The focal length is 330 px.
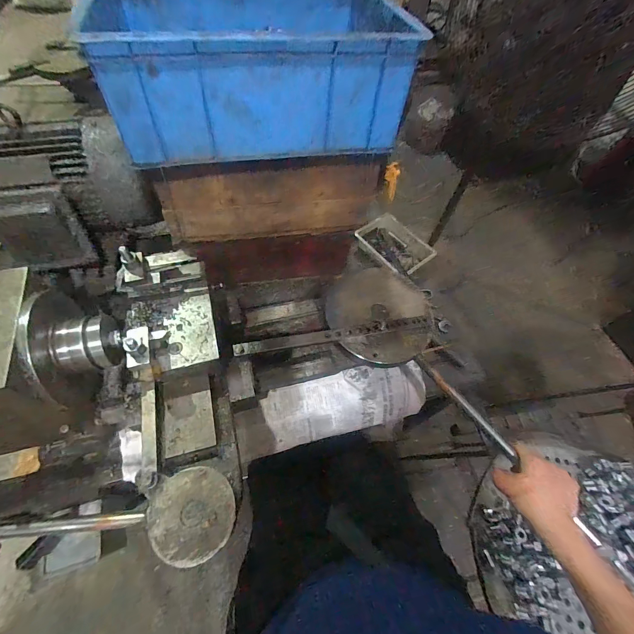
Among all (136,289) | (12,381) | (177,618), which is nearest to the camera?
(12,381)

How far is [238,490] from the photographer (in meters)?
0.434

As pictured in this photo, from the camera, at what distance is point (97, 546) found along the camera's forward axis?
556 millimetres

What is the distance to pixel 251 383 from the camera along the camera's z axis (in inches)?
20.17

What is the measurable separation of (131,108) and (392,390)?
1.942 feet

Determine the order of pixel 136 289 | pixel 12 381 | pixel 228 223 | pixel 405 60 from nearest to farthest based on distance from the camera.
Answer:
pixel 12 381, pixel 405 60, pixel 136 289, pixel 228 223

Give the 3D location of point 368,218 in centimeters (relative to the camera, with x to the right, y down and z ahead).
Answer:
(16.0, -30.6, 101.6)

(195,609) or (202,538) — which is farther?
(195,609)

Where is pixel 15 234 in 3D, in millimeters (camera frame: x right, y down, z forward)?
(-480, -131, 521)

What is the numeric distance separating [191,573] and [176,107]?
1318mm

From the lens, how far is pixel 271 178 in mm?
527

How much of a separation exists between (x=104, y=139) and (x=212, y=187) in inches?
8.65

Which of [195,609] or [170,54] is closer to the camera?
[170,54]

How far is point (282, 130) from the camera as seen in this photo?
462mm

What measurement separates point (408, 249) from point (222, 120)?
562 mm

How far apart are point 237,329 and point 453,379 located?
1.524 ft

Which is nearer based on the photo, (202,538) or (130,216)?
(202,538)

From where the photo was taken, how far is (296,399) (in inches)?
24.06

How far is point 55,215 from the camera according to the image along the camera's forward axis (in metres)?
0.515

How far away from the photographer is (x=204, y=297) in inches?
20.12

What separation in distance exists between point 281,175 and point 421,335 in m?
0.356

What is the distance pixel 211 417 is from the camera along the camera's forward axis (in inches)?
18.13

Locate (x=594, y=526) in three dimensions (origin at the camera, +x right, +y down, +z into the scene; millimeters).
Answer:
(481, 363, 569)
